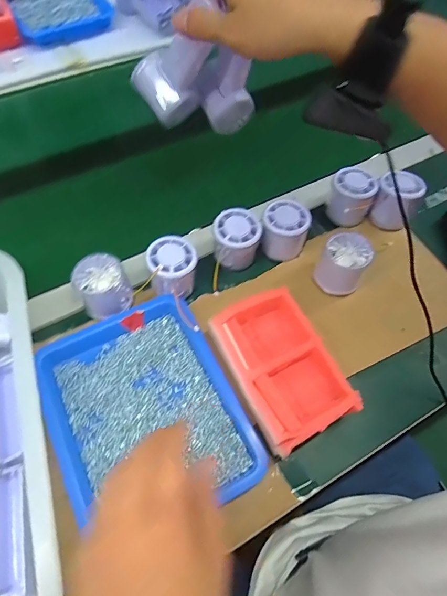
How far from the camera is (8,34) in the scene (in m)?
0.644

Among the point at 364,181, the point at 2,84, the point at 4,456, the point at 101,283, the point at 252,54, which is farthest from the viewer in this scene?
the point at 2,84

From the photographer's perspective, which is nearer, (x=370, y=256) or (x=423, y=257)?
(x=370, y=256)

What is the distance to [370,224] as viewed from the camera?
52.8 centimetres

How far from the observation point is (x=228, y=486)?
0.368m

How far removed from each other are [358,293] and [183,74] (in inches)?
12.05

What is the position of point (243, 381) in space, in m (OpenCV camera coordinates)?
(0.020, 0.083, 0.388)

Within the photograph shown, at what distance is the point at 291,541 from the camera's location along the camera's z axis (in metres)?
0.504

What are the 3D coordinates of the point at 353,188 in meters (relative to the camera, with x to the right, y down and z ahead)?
(0.162, -0.136, 0.485)

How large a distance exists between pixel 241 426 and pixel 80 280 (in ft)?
0.751

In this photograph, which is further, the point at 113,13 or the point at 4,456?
the point at 113,13

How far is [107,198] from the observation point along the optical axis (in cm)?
58.6

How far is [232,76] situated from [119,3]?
18.38 inches

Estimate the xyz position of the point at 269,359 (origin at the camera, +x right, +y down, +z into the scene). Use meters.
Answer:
(0.050, 0.067, 0.424)

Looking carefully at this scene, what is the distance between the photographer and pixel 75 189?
23.00 inches

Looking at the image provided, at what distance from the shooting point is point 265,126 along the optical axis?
42.1cm

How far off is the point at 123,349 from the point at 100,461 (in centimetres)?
11.5

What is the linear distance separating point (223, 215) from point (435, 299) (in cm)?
28.3

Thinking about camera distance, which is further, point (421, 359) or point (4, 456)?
point (421, 359)

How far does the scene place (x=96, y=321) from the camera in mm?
446

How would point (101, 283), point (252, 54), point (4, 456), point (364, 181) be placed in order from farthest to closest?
1. point (364, 181)
2. point (101, 283)
3. point (4, 456)
4. point (252, 54)

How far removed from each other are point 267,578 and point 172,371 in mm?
287

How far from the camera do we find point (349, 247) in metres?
0.442
